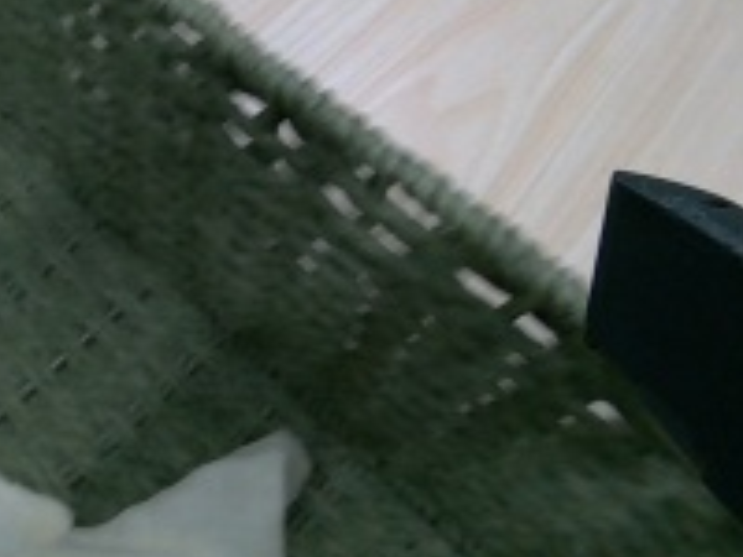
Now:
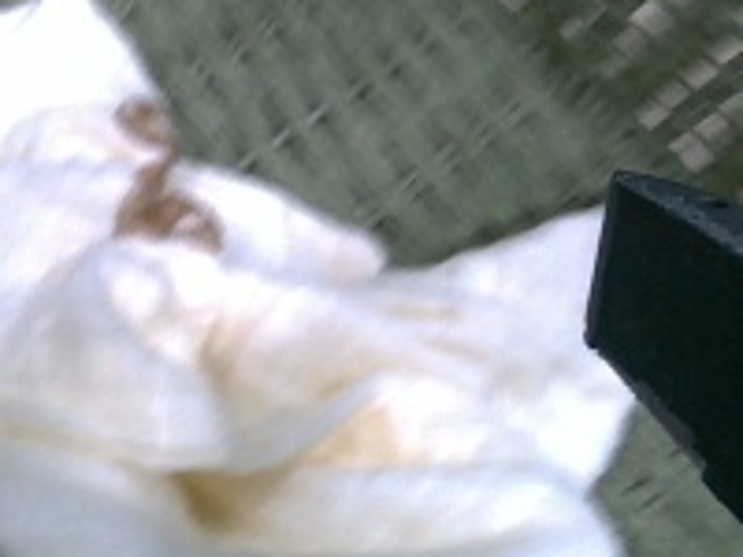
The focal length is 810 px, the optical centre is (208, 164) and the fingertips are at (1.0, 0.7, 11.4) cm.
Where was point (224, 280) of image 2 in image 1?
out of view
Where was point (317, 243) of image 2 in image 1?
[17, 513]
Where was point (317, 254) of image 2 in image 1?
[16, 524]
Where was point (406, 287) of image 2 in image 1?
[82, 547]
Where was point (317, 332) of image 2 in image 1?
out of view
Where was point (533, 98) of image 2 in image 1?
[199, 351]
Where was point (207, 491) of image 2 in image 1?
out of view
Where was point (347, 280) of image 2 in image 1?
[37, 545]
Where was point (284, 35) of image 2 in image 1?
out of view
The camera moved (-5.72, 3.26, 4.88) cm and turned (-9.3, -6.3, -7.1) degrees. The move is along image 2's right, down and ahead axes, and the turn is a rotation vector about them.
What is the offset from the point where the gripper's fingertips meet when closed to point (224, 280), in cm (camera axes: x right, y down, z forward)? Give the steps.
Match in image 1: out of view, so can't triangulate
Estimated depth ≈ 16.2 cm
Right of the camera = (x - centre x) · depth / focal length = (224 - 208) · 16.2 / 810 = 0.3 cm
Down from the camera = (y - centre y) · depth / focal length = (280 - 164) · 16.2 / 810 = 2.3 cm
Offset = (right, down, depth) - fingertips = (0.3, 2.3, 16.2) - (1.0, 0.7, 11.4) = (-0.7, 1.6, 4.8) cm
Would the fingertips close on that exact spot? no
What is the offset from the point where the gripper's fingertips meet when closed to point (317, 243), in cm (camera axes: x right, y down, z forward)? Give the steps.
Match in image 1: (17, 513)
Lens distortion: small
Corrected for the turn = (17, 513) rotated by (9.3, 6.3, 7.1) degrees = (86, 342)
Shift in x = 86 - 317 = -231 px
Pixels from centre = 86 - 208 = -122 px
Depth = (focal length · move right - pixels from centre · move ahead) / shift = (810 · (-5.72) - (-122) · 4.88) / (-231) = (-4633.2 - (-595.36)) / (-231) = -4037.84 / (-231) = 17.5 cm
Right of the camera = (x - centre x) · depth / focal length = (317 - 208) · 17.5 / 810 = 2.4 cm
Down from the camera = (y - centre y) · depth / focal length = (243 - 164) · 17.5 / 810 = 1.7 cm
Offset = (right, down, depth) - fingertips = (2.4, 1.7, 17.5) - (1.0, 0.7, 11.4) = (1.4, 1.0, 6.1) cm
Would the fingertips close on that exact spot? no
